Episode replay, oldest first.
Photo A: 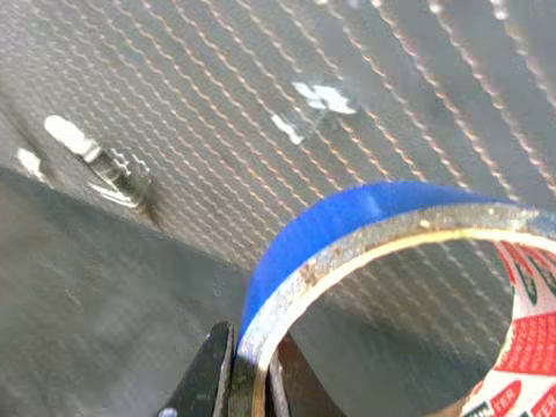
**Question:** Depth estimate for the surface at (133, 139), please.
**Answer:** The surface at (133, 139) sits about 0.341 m away.

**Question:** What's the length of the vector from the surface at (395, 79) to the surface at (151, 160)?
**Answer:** Straight line: 0.235 m.

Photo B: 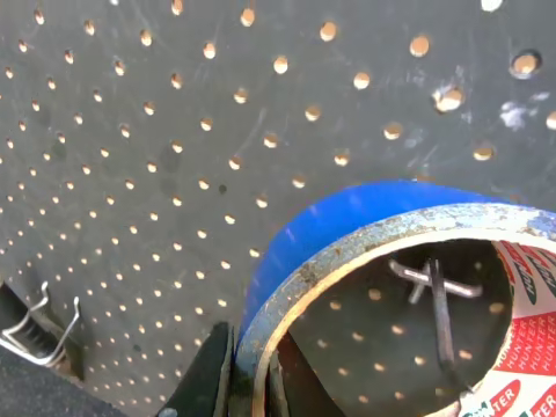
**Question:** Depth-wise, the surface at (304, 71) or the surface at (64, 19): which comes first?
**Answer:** That's the surface at (304, 71).

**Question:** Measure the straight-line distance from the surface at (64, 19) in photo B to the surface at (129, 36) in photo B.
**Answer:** Around 0.033 m.

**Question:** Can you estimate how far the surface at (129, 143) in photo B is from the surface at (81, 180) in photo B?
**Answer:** About 0.043 m.

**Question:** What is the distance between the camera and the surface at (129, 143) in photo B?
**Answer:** Estimated at 0.167 m.

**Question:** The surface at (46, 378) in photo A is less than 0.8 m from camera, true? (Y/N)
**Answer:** Y

